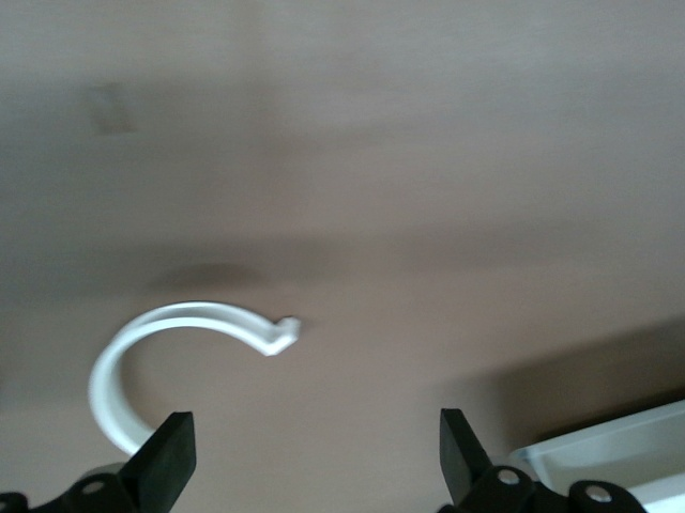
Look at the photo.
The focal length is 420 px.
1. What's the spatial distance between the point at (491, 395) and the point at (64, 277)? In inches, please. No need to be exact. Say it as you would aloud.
Fifteen inches.
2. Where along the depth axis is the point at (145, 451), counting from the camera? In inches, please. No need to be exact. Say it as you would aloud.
Five inches.
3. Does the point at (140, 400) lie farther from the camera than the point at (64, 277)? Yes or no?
Yes.
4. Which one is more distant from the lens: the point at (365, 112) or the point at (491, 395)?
The point at (491, 395).
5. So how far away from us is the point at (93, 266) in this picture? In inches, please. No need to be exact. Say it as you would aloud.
Twelve inches.
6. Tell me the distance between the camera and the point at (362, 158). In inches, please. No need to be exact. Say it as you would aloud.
Eleven inches.
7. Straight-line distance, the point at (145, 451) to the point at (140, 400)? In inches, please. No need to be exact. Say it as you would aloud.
Eleven inches.
